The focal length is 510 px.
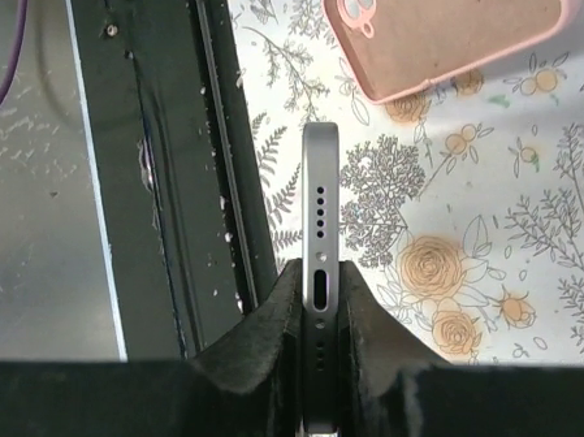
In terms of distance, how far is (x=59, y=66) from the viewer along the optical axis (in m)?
0.465

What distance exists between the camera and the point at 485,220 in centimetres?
29.6

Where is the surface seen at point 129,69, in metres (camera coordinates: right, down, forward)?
(-0.132, -0.122, 0.422)

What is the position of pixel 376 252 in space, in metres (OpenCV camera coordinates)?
(0.055, 0.022, 0.328)

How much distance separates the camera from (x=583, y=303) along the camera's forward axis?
0.891ft

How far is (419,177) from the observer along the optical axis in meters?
0.314

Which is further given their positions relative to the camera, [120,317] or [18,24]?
[18,24]

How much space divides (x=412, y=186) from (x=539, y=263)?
8.6cm

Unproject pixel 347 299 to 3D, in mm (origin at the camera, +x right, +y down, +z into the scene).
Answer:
(12, 17, 109)

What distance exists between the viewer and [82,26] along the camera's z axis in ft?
1.467

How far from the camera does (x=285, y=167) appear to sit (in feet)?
1.178

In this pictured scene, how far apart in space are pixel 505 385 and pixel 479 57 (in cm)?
21.8

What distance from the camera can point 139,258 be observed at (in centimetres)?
42.0

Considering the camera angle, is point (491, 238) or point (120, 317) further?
point (120, 317)

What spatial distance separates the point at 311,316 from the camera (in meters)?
0.105

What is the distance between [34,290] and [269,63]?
0.307 metres

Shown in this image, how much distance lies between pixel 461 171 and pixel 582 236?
0.076m

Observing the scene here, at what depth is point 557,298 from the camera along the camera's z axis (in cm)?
27.8

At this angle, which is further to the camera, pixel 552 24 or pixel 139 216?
pixel 139 216

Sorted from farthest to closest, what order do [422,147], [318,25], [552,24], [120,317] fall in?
1. [120,317]
2. [318,25]
3. [422,147]
4. [552,24]

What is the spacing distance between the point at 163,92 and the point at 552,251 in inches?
12.00

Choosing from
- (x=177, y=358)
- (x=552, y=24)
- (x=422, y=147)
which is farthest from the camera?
(x=177, y=358)

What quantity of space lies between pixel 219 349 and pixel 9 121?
49.8 centimetres
